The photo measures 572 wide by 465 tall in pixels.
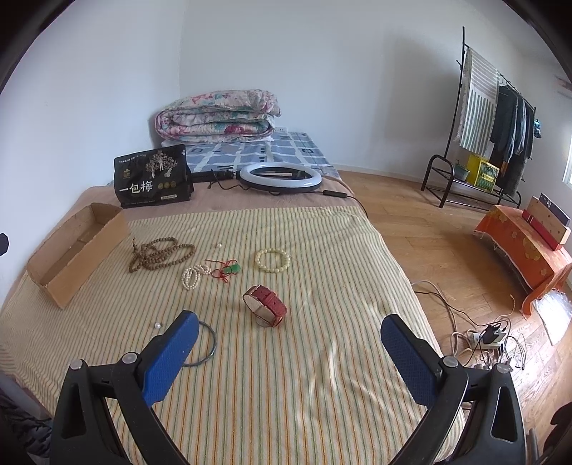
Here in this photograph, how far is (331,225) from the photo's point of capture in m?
0.476

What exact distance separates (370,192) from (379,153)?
549mm

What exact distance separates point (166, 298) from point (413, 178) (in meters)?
2.286

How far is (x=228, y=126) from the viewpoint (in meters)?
1.104

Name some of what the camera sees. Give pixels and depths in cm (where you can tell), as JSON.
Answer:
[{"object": "striped blanket", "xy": [304, 358], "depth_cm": 24.8}, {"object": "thin bangle", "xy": [206, 345]}]

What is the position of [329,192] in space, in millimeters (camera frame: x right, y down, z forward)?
(118, -157, 604)

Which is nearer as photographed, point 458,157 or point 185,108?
point 185,108

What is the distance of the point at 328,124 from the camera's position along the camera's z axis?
1.551 m

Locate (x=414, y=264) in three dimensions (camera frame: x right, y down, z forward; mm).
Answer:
(593, 77, 909)

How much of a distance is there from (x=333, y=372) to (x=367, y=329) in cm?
8.3

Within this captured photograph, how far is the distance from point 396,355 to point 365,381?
0.186 metres

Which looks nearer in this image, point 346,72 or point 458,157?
point 346,72

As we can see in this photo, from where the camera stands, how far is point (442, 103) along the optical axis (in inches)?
53.07

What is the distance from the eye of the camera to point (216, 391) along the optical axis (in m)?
0.203

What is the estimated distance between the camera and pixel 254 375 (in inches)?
8.90

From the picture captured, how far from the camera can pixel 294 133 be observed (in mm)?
1491

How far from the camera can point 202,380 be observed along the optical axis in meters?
0.211

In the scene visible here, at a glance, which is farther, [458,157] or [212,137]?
[458,157]
